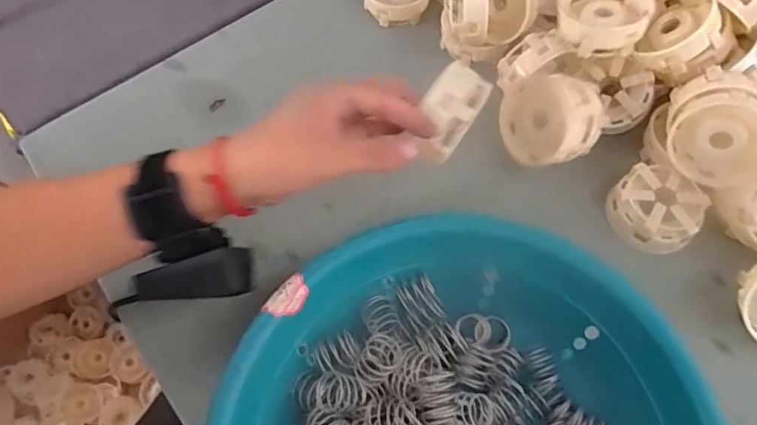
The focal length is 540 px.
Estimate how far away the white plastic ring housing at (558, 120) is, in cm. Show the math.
Edge pixels: (498, 120), (605, 120)
Actual size ≈ 8.4 cm
Size in pixels = 605 - 498 = 107 px
Depth = focal length · actual size / size in pixels = 540 · 8.4 / 107 = 42.4 cm
